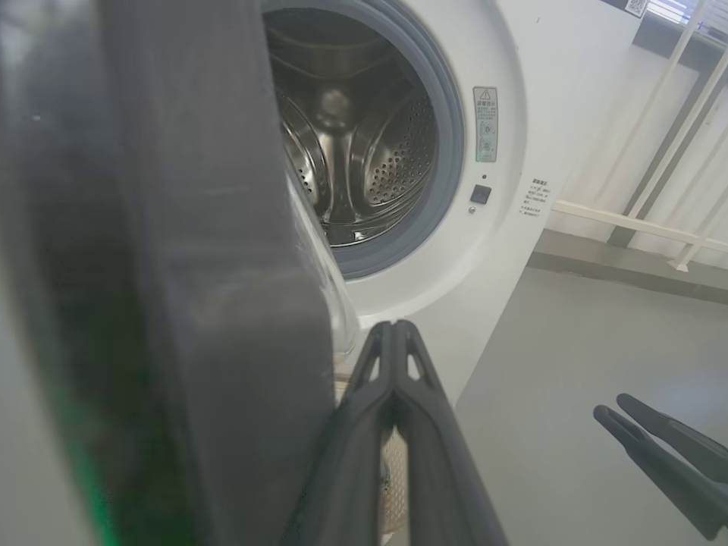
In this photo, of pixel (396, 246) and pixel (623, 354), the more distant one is pixel (623, 354).
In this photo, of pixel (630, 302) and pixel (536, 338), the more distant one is pixel (630, 302).
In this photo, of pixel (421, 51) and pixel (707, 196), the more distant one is pixel (707, 196).
